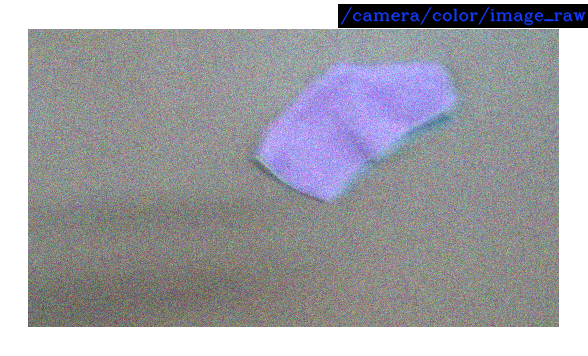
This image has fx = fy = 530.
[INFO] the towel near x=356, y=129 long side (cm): 22.7
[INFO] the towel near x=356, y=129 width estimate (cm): 11.5
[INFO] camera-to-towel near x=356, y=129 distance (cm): 60.4
